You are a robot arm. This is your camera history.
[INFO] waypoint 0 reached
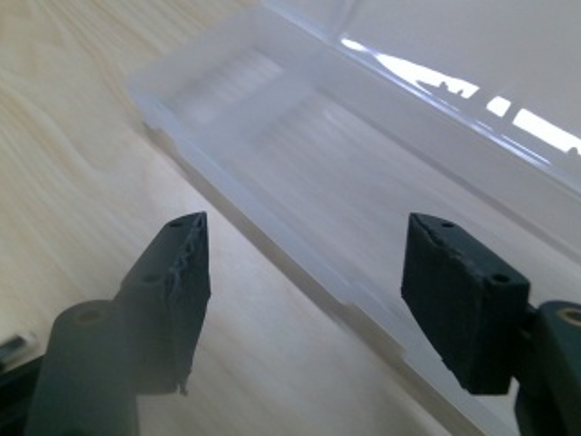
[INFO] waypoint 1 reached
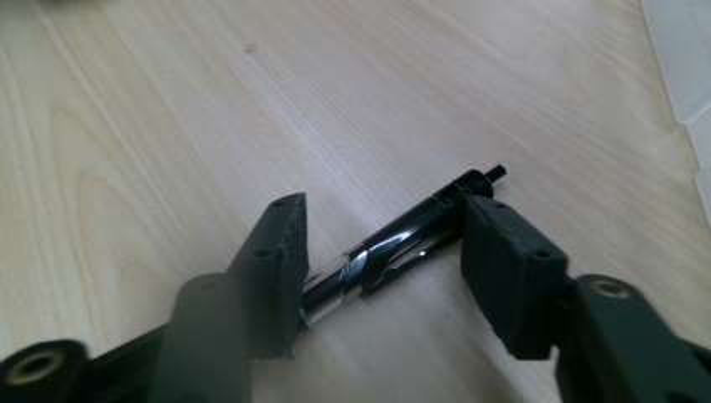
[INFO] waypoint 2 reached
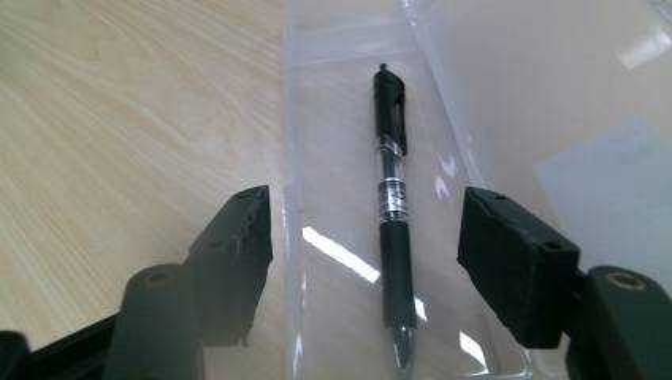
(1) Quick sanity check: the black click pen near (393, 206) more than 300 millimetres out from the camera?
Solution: no
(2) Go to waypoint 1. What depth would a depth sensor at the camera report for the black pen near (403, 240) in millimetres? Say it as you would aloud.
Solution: one hundred eight millimetres
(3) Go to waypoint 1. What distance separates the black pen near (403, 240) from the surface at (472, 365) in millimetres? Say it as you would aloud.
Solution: thirty-eight millimetres
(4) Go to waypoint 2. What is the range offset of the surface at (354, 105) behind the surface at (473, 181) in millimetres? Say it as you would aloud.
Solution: thirty millimetres
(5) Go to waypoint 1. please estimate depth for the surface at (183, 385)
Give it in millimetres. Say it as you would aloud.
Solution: forty-seven millimetres
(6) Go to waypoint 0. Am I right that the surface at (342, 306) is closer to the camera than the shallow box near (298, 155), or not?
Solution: yes
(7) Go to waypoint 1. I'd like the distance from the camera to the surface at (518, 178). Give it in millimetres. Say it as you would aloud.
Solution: one hundred twenty-three millimetres
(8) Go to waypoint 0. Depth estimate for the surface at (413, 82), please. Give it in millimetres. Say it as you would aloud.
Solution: one hundred seventy-eight millimetres
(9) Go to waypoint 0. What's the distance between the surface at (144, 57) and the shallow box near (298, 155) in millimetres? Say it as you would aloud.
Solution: ninety-seven millimetres
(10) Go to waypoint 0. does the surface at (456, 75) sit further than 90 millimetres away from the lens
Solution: yes
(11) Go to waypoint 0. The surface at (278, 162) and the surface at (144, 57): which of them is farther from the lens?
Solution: the surface at (144, 57)
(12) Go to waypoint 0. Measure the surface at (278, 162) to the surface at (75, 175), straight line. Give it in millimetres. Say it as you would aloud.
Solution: eighty-one millimetres
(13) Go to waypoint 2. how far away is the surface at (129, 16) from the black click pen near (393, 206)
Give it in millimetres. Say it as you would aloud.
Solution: two hundred forty-nine millimetres
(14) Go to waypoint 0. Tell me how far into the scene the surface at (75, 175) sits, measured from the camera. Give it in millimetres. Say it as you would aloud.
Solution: one hundred fifty-two millimetres
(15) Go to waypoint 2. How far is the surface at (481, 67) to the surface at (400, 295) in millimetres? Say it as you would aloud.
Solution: one hundred thirty-eight millimetres
